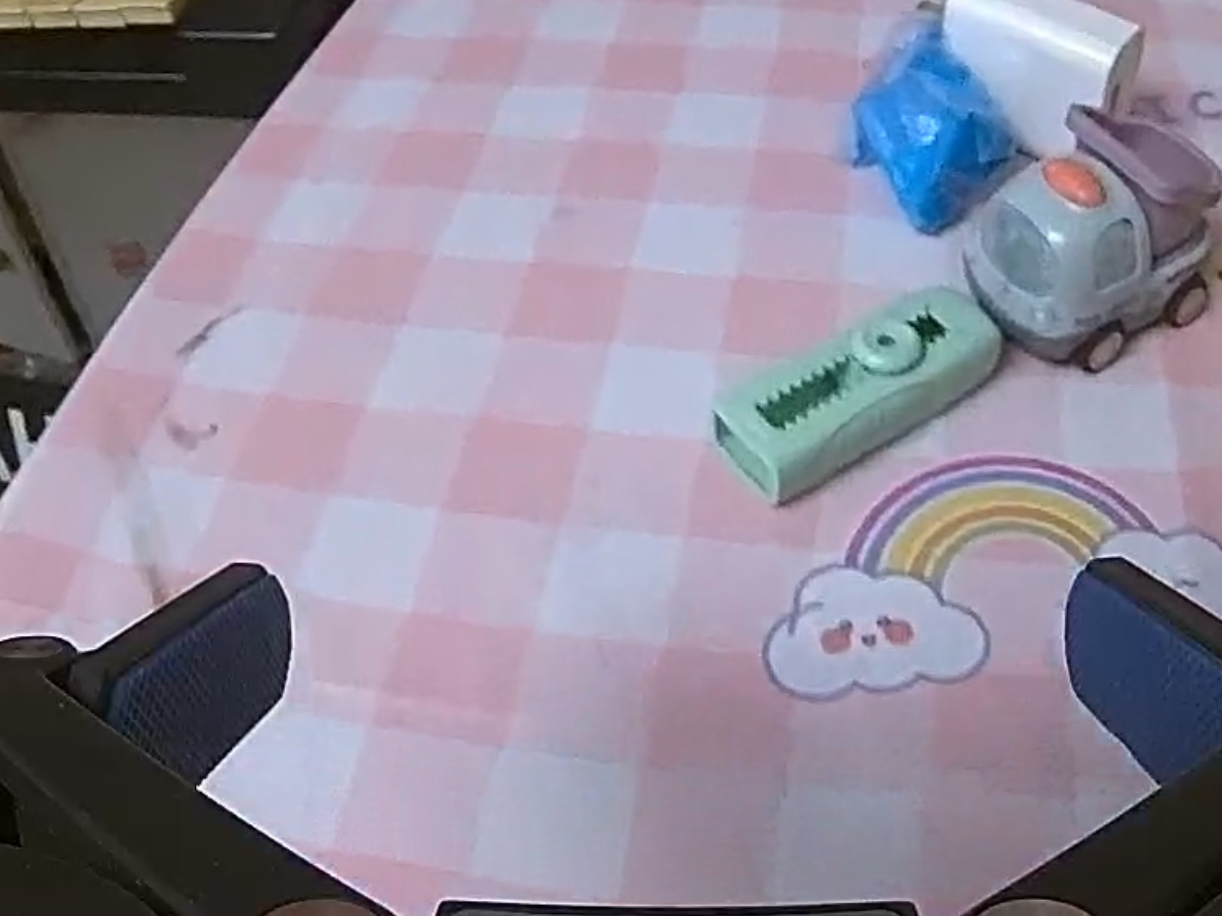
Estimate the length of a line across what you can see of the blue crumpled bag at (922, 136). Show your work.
Real span ≈ 3.5 cm
Edges: (881, 173), (980, 87)
Span in the image = √((980 − 881)² + (173 − 87)²) = 131 px
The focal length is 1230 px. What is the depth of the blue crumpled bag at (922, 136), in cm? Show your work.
Depth = focal length × real span ÷ span in the image = 1230 × 3.5 ÷ 131 = 32.9 cm
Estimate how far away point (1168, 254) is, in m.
0.27
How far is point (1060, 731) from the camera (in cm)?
21.0
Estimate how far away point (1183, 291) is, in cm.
27.8
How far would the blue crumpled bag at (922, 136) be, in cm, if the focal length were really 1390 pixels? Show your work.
Depth = focal length × real span ÷ span in the image = 1390 × 3.5 ÷ 131 = 37.1 cm
